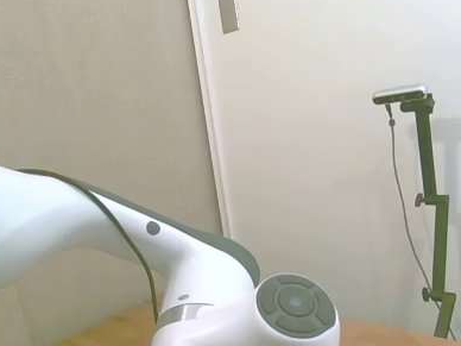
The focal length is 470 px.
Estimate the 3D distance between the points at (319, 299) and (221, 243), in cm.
13.6
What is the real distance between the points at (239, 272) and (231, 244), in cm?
3.6
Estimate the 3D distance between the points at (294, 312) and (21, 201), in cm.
23.3
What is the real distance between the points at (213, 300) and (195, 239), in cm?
7.8
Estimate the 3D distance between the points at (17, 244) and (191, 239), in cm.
18.0
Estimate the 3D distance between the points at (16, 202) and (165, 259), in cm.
17.0
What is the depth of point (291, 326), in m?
0.384
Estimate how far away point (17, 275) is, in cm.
36.8
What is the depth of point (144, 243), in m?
0.468
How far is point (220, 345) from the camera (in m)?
0.404
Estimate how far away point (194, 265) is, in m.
0.477
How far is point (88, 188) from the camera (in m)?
0.438
